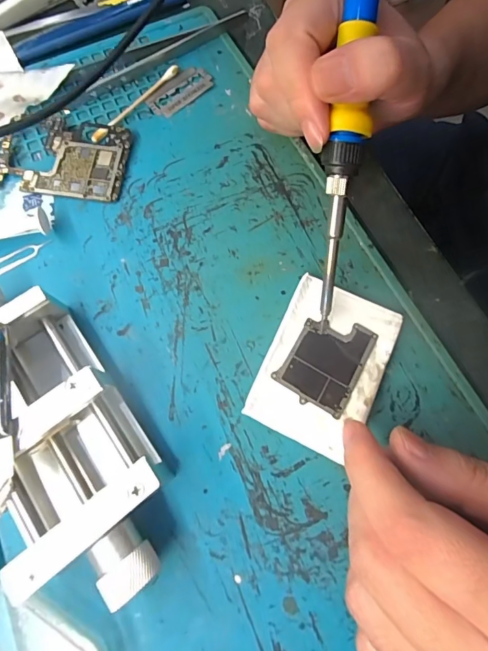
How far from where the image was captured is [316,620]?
0.19m

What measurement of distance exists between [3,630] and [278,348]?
145 millimetres

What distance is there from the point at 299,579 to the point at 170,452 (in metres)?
0.07

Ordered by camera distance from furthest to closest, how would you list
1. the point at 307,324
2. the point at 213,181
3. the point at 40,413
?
the point at 213,181
the point at 307,324
the point at 40,413

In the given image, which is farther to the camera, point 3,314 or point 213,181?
point 213,181

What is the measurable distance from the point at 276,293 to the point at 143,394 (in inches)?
3.09

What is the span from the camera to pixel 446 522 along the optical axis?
0.14m

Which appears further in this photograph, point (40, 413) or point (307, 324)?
point (307, 324)

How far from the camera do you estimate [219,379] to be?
0.21 m

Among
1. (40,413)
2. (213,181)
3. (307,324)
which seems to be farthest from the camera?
(213,181)

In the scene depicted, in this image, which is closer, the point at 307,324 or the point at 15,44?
the point at 307,324

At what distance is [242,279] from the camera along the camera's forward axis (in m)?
0.22

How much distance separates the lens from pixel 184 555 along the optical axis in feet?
0.63

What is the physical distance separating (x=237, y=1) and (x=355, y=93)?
177 millimetres

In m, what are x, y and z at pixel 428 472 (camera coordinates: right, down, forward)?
(0.066, 0.050, 0.160)

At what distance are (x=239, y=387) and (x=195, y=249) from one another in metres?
0.07

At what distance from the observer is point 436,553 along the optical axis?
134mm

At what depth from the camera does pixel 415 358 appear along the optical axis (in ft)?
0.68

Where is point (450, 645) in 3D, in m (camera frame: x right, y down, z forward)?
(0.060, 0.089, 0.136)

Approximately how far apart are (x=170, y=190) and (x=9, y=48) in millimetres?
141

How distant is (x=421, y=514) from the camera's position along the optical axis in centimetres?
13.9

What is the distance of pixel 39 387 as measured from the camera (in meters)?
0.20

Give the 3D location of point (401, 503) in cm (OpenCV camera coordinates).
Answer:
(5.0, 5.4, 14.3)
